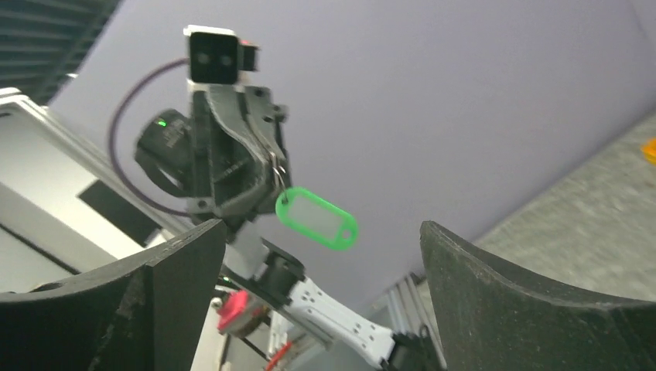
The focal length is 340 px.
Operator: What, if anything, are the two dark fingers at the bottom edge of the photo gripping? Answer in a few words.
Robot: nothing
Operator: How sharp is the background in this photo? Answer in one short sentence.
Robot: The background is blurry and out of focus.
Operator: depth of the spot at pixel <230, 345>
No need to be exact.
Robot: 307 centimetres
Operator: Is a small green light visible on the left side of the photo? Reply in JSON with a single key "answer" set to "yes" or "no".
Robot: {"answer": "yes"}
